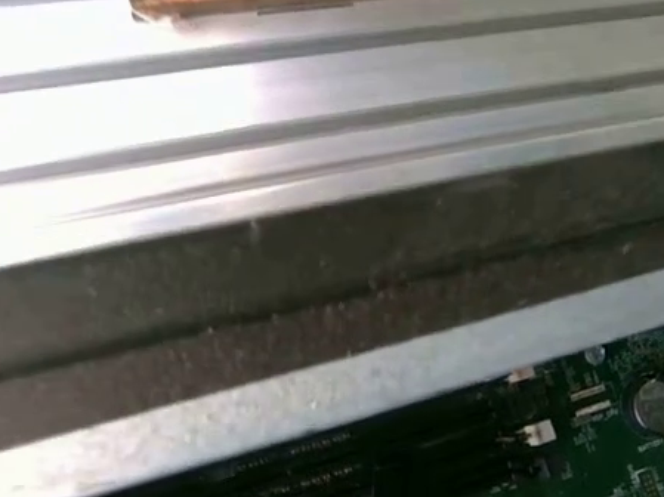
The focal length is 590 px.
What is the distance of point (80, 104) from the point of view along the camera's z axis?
23.6cm

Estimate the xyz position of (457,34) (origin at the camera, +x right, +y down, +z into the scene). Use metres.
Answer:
(0.060, -0.102, 0.273)

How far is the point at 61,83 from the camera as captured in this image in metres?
0.237

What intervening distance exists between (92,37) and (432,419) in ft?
0.661

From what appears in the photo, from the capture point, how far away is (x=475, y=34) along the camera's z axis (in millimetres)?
275

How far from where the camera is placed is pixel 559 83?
0.275m

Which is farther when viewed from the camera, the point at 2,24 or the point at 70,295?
the point at 2,24

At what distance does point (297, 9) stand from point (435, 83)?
0.230 ft

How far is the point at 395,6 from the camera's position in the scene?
27.1 cm

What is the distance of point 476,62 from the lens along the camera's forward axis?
0.270m

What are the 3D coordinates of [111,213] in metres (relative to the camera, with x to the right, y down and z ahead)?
(-0.083, -0.013, 0.226)

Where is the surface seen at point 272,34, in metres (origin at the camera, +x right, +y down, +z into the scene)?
(-0.026, -0.094, 0.257)

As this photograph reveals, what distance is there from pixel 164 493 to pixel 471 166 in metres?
0.174

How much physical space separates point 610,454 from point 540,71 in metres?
0.174

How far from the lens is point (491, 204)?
0.054 metres

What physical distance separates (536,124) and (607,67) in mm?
56

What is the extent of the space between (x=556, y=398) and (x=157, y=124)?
0.186 m

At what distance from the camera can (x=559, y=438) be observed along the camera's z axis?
0.664ft

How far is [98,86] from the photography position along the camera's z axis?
0.783ft

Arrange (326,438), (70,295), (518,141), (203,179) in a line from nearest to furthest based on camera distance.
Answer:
(70,295)
(326,438)
(203,179)
(518,141)

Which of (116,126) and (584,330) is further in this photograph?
(116,126)

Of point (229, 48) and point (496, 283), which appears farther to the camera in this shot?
point (229, 48)

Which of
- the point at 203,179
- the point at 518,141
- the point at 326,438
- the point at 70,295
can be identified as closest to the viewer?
the point at 70,295
